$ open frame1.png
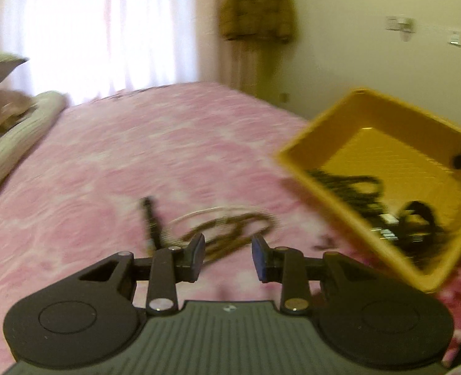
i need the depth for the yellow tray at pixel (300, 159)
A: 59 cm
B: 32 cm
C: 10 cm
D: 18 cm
B
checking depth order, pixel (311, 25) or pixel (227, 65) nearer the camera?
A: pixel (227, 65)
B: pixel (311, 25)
B
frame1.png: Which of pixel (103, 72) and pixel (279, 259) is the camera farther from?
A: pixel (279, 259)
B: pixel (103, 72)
B
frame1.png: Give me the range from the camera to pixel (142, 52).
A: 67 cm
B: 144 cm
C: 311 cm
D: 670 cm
B
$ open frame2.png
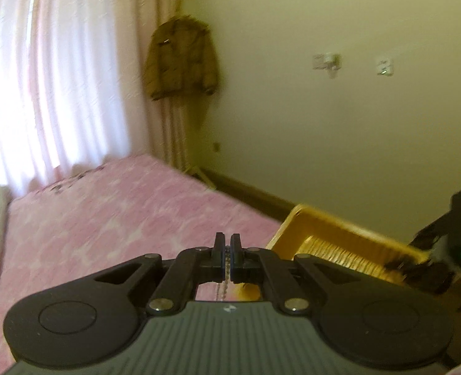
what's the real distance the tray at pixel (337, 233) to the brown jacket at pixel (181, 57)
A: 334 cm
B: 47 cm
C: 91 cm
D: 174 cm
D
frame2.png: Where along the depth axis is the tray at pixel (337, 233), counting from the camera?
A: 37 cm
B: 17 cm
A
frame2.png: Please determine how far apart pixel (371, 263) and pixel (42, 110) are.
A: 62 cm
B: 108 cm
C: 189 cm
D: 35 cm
C
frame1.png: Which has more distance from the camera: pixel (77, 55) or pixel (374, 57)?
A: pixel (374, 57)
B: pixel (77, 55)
B
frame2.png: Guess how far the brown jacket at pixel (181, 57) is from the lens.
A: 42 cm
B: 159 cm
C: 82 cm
B
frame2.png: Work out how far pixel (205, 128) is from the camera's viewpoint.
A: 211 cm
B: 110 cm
A
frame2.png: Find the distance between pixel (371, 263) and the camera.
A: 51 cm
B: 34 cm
B
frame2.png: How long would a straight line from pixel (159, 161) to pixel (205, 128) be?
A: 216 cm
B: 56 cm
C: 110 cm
C
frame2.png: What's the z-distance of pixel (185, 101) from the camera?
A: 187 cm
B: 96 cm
A
